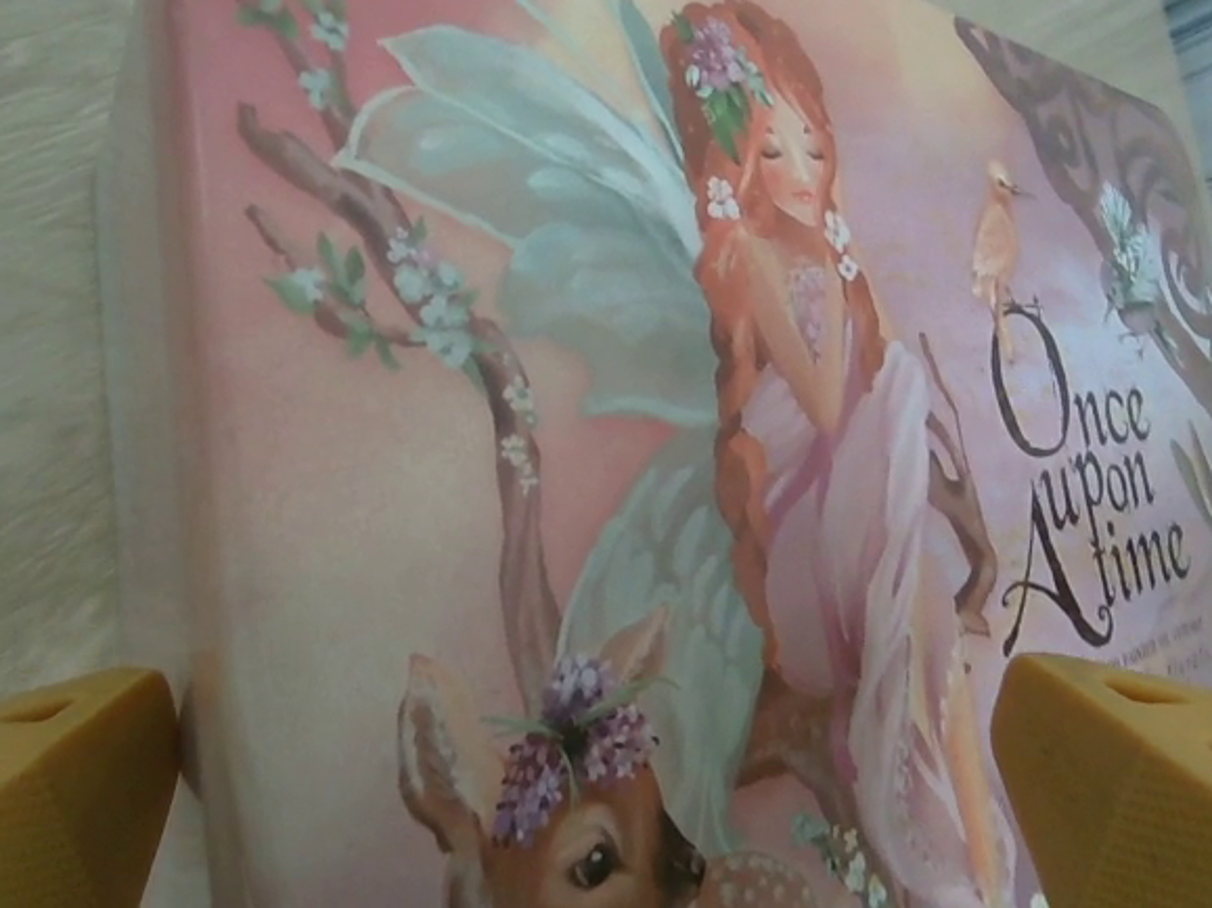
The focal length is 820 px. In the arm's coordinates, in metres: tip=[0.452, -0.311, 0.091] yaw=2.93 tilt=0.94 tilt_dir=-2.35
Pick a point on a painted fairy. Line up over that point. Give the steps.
Painted fairy: at (792, 323)
Where the gripper would land: (587, 709)
Error right in the picture ≈ 0.035 m
Error up in the picture ≈ 0.056 m
Picture right, in the arm's axes = (cos(yaw), sin(yaw)) = (cos(2.93), sin(2.93)) = (-0.978, 0.210)
Picture up, in the arm's axes = (-sin(yaw), cos(yaw)) = (-0.210, -0.978)
Move = error right * picture right + error up * picture up = 0.035 * (-0.978, 0.210) + 0.056 * (-0.210, -0.978) = (-0.046, -0.047) m
Goal = tip + move = (0.452, -0.311) + (-0.046, -0.047) = (0.406, -0.358) m
Length of the move = sqrt((-0.046)^2 + (-0.047)^2) = 0.066 m
Lined up before moving (within 0.02 m)? 0.066 >= 0.02, so no
